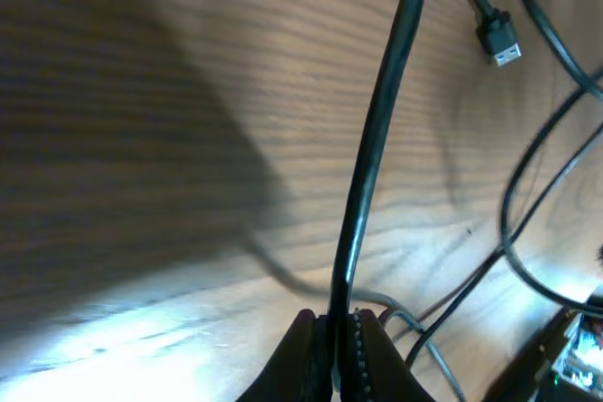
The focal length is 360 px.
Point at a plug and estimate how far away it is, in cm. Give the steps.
Position in the image: (496, 34)
Endpoints: (481, 45), (514, 30)
Size in pixels = sqrt((514 - 481)^2 + (45 - 30)^2) = 36 px
Real size: about 1.8 cm
Depth = focal length * real size / size in pixels = 360 * 1.8 / 36 = 18.0 cm
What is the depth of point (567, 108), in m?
0.319
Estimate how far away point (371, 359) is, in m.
0.068
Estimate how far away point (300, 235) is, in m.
0.128
